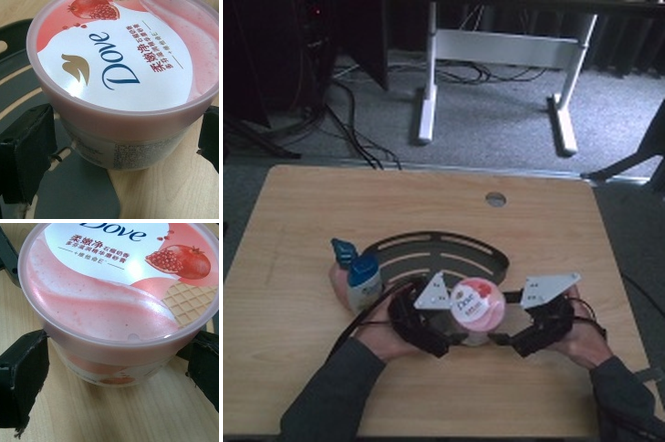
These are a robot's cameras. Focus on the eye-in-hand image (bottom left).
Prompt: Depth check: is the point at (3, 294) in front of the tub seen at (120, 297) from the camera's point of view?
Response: no

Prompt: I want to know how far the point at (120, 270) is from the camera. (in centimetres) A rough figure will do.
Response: 8 cm

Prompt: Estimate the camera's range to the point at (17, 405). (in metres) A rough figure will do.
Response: 0.06 m

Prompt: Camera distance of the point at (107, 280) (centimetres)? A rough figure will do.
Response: 7 cm

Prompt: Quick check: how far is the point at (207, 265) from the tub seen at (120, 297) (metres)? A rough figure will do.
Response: 0.04 m

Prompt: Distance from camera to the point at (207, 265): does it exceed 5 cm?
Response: yes

